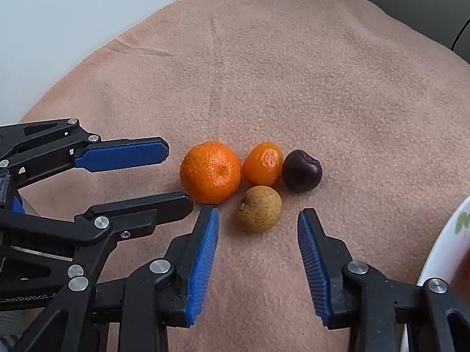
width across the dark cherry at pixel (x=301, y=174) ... 2.4 centimetres
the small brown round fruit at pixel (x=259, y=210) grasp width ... 2.2 centimetres
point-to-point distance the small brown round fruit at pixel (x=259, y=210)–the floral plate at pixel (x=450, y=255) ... 10.5 centimetres
